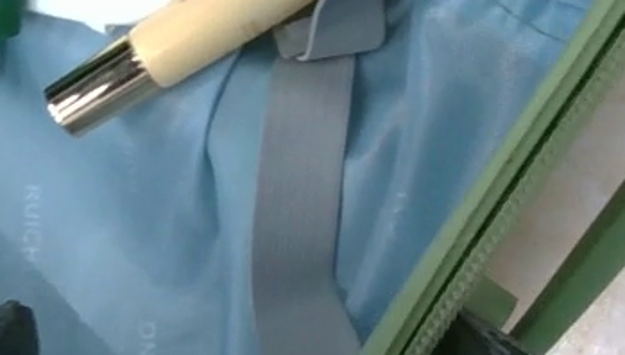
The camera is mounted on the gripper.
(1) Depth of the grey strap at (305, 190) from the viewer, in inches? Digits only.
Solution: 8.2
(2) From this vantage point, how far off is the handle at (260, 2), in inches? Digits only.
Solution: 8.3
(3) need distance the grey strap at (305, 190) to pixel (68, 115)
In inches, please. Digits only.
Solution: 2.7
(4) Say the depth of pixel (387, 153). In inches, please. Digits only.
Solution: 8.0
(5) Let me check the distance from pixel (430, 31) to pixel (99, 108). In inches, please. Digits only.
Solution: 3.6
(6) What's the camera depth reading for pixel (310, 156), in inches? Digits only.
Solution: 8.3
